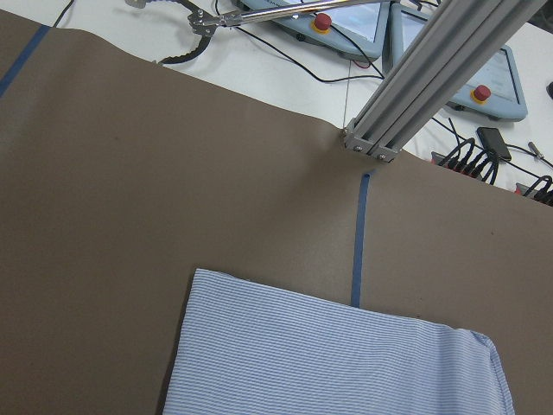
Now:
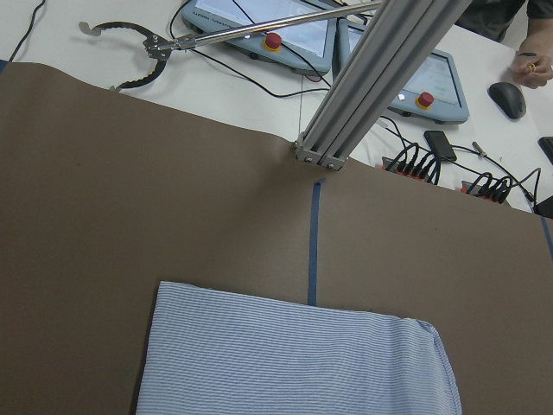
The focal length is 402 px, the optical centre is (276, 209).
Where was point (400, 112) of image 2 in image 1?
[453, 106]
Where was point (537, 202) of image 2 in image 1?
out of view
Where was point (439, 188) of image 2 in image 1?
[497, 189]
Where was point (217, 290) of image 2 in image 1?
[255, 283]
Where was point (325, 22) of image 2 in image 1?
[377, 5]
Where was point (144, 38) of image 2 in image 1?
[189, 13]
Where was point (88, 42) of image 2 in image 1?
[132, 14]
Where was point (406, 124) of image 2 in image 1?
[458, 118]
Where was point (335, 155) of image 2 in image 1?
[388, 145]
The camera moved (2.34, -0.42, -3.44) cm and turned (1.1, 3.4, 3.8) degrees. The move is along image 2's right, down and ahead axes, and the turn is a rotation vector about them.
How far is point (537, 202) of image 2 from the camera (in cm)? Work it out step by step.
In image 1: out of view, so can't triangulate
Depth ~ 82.9 cm
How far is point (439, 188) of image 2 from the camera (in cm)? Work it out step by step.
In image 1: (497, 189)
Lens distortion: small
With the camera's turn undone = (497, 189) rotated by (-1.1, -3.4, -3.8) degrees = (465, 184)
Disparity in x = 465 - 439 = 26 px
Pixels from centre = 465 - 276 = 189 px
Depth = (focal length * move right - pixels from centre * move ahead) / disparity = (402 * 2.34 - 189 * (-3.44)) / 26 = (940.68 - (-650.16)) / 26 = 1590.84 / 26 = 61.2 cm
